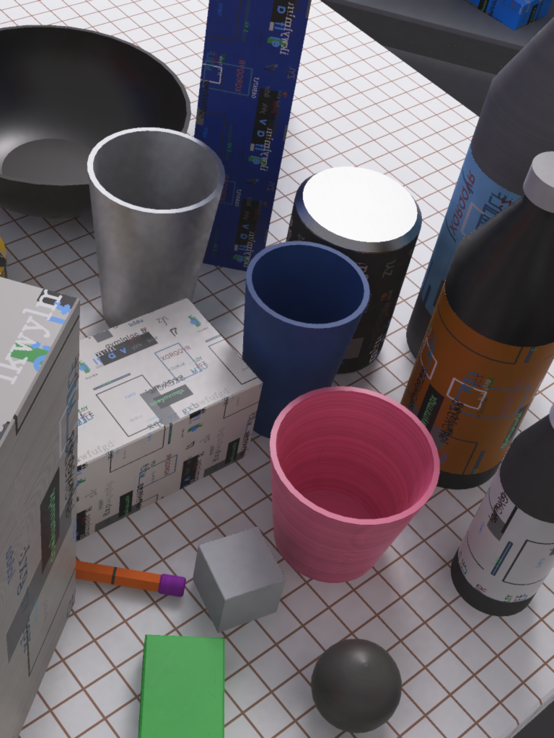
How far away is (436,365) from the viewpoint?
22.12 inches

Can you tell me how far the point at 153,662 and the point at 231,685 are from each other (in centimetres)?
4.4

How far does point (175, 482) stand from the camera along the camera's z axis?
0.576m

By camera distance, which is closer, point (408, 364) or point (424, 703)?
point (424, 703)

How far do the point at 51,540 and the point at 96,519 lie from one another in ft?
0.373

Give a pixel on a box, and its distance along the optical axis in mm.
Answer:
(157,411), 535 mm

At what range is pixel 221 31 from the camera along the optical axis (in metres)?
0.584

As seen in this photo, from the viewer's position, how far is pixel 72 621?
52.4 centimetres

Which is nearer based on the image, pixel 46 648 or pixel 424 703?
pixel 46 648

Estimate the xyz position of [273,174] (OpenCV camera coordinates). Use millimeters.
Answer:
(-2, -120, 650)

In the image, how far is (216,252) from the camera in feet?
2.303

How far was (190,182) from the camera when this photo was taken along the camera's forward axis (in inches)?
24.74

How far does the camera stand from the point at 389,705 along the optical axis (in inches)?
19.10

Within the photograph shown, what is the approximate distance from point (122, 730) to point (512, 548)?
8.07 inches

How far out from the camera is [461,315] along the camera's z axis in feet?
1.738

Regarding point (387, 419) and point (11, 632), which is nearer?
point (11, 632)

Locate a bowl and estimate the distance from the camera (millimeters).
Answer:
[73,111], 780 millimeters

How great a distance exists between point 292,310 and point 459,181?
11.9 cm

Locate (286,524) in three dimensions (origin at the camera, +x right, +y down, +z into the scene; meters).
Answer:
(0.005, 0.078, 0.534)
